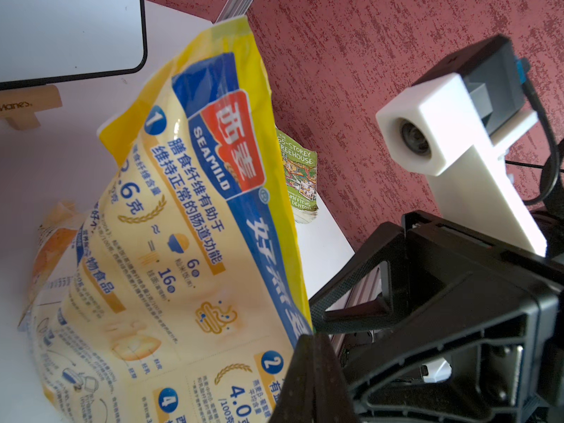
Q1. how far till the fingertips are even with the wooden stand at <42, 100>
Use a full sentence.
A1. Looking down the gripper's axis, the fingertips are behind the wooden stand at <42, 100> by 0.185 metres.

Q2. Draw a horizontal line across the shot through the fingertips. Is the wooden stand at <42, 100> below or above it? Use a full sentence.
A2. In the shot, the wooden stand at <42, 100> is above the fingertips.

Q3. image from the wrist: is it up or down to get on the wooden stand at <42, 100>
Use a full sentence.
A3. In the gripper's camera frame, the direction toward the wooden stand at <42, 100> is up.

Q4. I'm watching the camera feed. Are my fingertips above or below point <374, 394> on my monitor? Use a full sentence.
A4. The fingertips appear above point <374, 394> in the shot.

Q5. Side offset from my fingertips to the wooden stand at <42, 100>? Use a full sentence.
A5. The arm's lateral step to align the jaws with the wooden stand at <42, 100> is 0.260 metres to the left.

